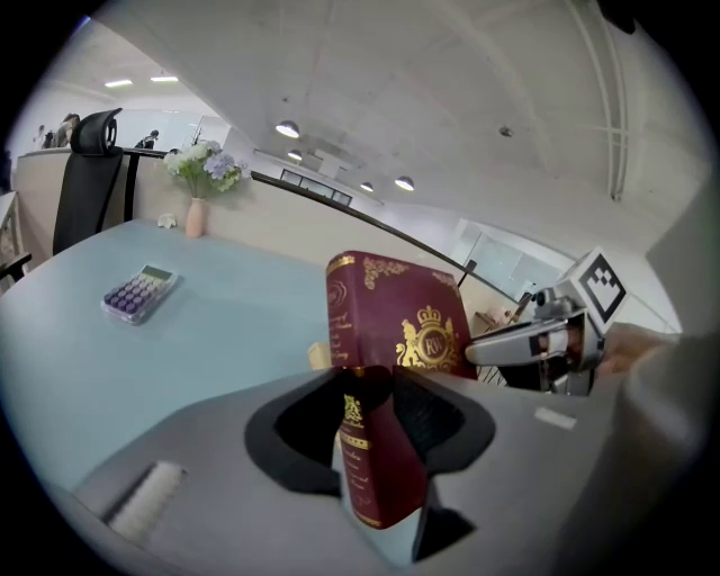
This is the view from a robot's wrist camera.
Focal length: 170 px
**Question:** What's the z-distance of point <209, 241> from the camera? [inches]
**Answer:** I'd say 17.6 in.

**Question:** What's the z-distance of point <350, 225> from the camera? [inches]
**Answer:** I'd say 26.0 in.

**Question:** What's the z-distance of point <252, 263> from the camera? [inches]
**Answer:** I'd say 18.3 in.

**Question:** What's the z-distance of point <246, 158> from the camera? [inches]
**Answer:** I'd say 164.5 in.

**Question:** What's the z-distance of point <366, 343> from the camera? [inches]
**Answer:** I'd say 4.6 in.

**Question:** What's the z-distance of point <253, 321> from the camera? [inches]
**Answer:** I'd say 11.4 in.

